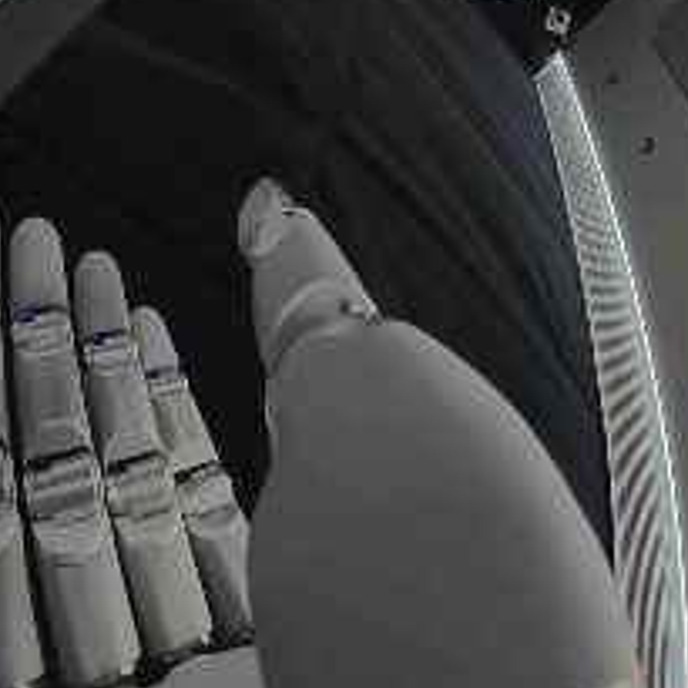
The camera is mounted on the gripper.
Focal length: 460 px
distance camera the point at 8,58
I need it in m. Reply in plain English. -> The camera is separated from the point at 8,58 by 0.22 m.
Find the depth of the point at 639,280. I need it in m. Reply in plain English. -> The scene depth at the point at 639,280 is 1.61 m.
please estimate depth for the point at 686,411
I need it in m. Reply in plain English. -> Measured from the camera, the point at 686,411 is 1.27 m away.
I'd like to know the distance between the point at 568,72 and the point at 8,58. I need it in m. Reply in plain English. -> From the point at 568,72 to the point at 8,58 it is 3.17 m.
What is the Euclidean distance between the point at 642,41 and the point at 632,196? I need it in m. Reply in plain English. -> As the crow flies, the point at 642,41 to the point at 632,196 is 0.94 m.
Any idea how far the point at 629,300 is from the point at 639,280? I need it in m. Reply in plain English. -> The point at 629,300 and the point at 639,280 sit about 0.09 m from each other.
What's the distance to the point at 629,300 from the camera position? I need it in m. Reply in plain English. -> The distance from the camera to the point at 629,300 is 1.60 m.
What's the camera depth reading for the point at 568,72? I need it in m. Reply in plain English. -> The z-distance from the camera to the point at 568,72 is 2.59 m.
